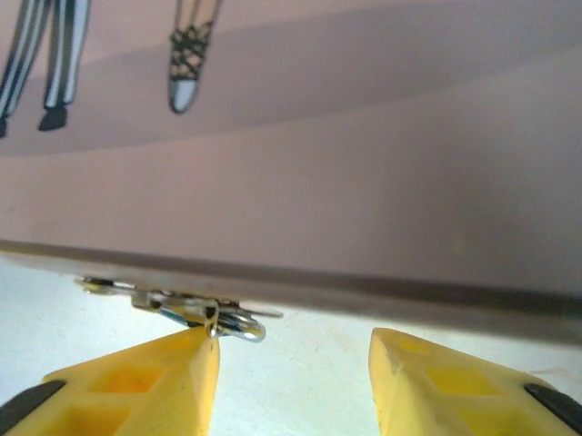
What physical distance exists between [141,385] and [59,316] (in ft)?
0.437

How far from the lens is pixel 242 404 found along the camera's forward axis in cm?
12.3

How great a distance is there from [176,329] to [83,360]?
5.7 centimetres

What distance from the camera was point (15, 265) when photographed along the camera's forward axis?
195 millimetres

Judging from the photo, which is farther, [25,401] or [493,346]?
[493,346]

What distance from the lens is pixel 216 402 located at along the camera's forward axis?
0.418ft

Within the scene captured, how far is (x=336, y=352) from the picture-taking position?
112 millimetres

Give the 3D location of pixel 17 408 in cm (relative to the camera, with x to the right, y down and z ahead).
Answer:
(-4.3, 3.0, 5.6)

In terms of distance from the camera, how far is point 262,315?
121 millimetres

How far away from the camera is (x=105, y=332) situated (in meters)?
0.157

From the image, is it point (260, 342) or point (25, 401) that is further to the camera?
point (260, 342)

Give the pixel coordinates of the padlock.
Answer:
[218,322]

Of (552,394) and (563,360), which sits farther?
(563,360)

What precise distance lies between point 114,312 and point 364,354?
111 mm

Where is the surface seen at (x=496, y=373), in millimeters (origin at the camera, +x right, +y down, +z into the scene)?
(40, 30, 68)

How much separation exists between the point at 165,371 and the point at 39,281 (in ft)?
0.514

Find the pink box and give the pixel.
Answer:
(364, 209)

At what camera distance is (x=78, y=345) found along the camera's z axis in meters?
0.163

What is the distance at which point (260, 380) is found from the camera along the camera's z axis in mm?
122
